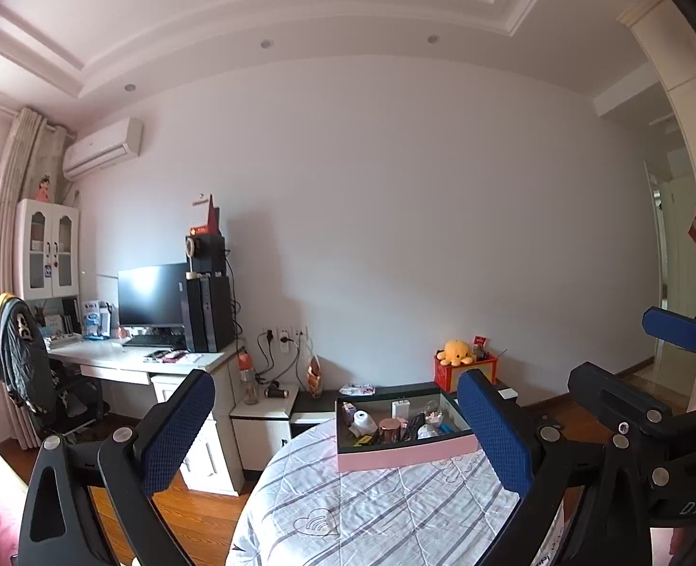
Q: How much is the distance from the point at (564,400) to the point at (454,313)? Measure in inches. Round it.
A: 50 in.
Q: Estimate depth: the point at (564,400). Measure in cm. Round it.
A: 169 cm.
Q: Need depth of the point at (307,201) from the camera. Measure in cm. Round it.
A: 163 cm.
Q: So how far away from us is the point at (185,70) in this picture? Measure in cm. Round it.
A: 144 cm.
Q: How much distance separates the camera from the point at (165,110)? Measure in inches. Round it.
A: 63 in.
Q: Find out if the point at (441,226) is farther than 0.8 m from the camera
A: Yes.
